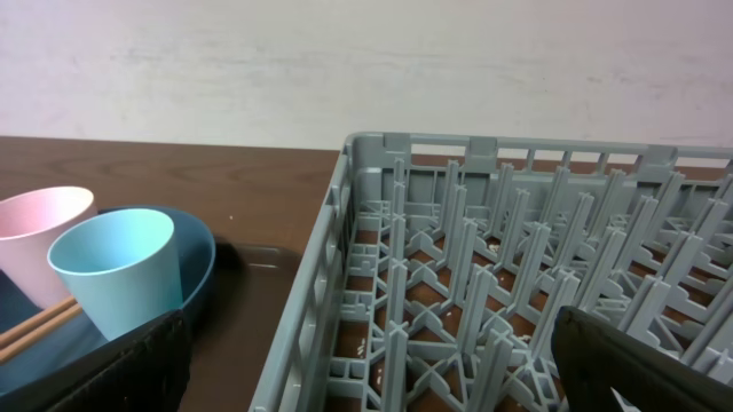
If I flick the light blue cup sideways toward whichever left-or-right border of the image is closest, does it go right or left?

left

If a crop mistakenly cut the light blue cup out of the photo, which half was kept, left or right?

right

